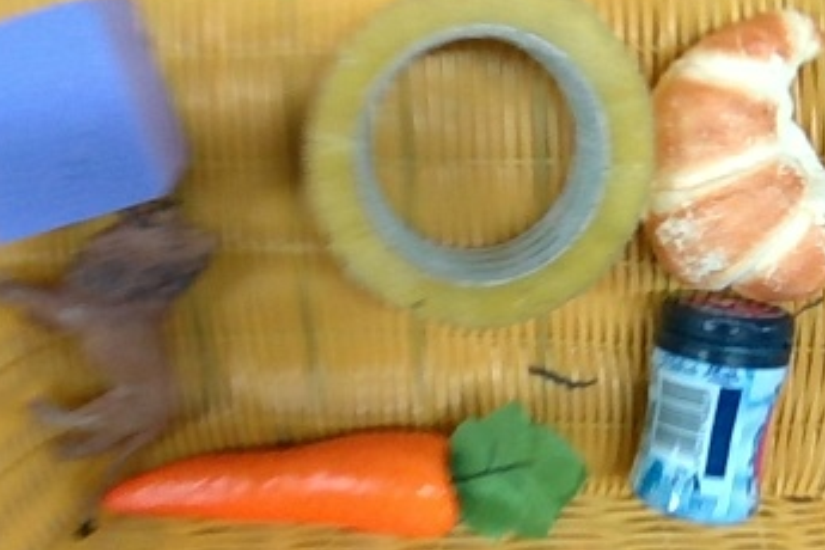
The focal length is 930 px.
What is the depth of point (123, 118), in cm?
27.5
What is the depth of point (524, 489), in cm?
34.7
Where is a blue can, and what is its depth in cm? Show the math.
Location: (720, 355)
Edge pixels: (689, 517), (733, 297)
Size in pixels = sqrt((733 - 689)**2 + (517 - 297)**2) = 224 px
Real size ~ 8.1 cm
Distance = focal length * real size / size in pixels = 930 * 8.1 / 224 = 33.6 cm
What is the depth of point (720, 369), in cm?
32.3
